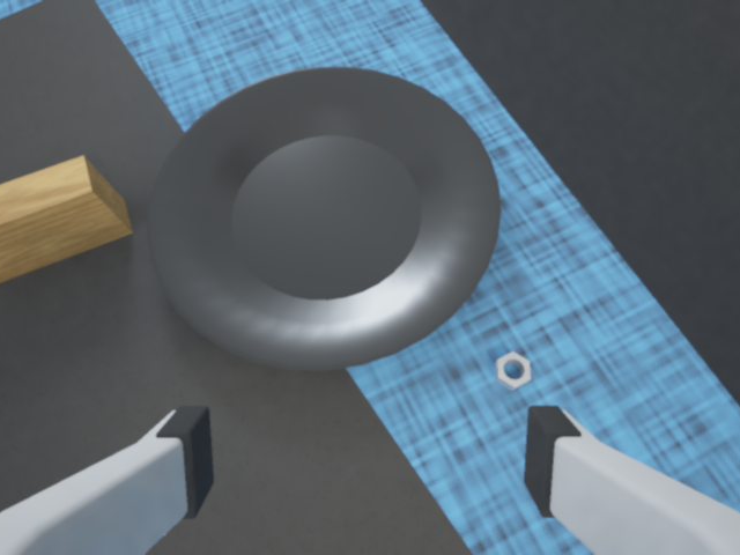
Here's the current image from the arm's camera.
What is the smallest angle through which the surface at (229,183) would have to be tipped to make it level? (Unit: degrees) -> 22
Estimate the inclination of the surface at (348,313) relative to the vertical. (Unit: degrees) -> 68
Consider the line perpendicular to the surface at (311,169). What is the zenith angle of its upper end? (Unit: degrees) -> 0
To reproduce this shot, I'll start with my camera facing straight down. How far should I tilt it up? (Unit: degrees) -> 24
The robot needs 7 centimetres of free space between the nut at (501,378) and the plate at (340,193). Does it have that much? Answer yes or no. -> no
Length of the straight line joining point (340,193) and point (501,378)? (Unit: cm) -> 14
